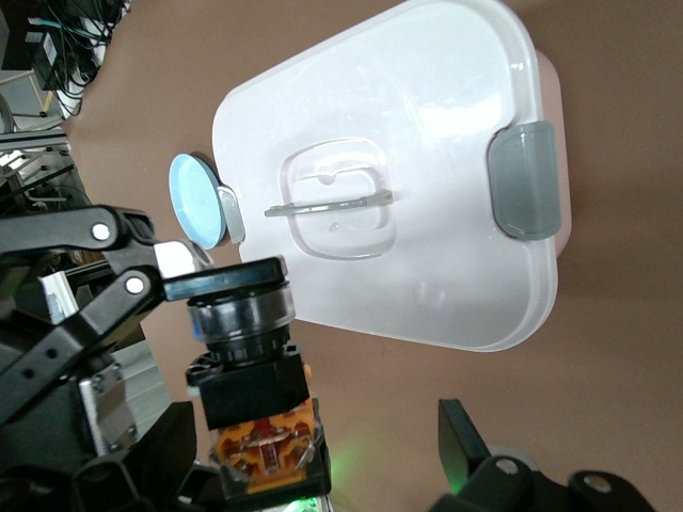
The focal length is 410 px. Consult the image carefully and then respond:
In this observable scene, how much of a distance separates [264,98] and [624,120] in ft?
0.961

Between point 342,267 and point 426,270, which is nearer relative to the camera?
point 426,270

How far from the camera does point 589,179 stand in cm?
34.7

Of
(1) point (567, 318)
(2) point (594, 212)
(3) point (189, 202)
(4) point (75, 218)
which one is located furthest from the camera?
(3) point (189, 202)

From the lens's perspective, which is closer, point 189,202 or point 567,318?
point 567,318

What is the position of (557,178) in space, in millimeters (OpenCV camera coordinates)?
(122, -45, 235)

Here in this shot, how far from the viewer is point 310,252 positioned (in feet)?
1.271

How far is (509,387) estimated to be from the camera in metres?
0.462

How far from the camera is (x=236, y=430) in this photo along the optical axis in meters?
0.104

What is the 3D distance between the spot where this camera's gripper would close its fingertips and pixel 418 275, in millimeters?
166

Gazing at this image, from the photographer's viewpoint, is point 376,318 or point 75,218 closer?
point 75,218

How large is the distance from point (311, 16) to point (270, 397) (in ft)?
1.666

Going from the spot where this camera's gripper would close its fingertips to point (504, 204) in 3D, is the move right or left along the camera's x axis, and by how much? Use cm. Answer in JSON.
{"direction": "right", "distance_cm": 10.6}

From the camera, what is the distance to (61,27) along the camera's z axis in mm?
914

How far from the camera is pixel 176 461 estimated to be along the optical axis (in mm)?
132

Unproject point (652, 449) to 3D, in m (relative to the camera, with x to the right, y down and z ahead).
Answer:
(0.286, 0.178, 0.379)

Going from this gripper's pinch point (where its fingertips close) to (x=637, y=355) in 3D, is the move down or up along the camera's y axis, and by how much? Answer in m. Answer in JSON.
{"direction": "down", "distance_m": 0.027}

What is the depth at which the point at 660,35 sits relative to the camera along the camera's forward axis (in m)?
0.291

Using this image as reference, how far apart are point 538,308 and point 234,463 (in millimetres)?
215

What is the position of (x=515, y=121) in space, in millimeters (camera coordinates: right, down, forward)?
(97, -77, 231)

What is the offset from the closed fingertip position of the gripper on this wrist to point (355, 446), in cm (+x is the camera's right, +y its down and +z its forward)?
(3.1, 26.2, 53.8)

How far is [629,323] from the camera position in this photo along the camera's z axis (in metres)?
0.360

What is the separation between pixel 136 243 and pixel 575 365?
42.5 centimetres

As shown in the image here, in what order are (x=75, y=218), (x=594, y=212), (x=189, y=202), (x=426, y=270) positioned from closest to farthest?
1. (x=75, y=218)
2. (x=426, y=270)
3. (x=594, y=212)
4. (x=189, y=202)

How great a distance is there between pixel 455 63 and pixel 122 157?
0.996 m

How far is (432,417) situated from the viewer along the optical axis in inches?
21.89
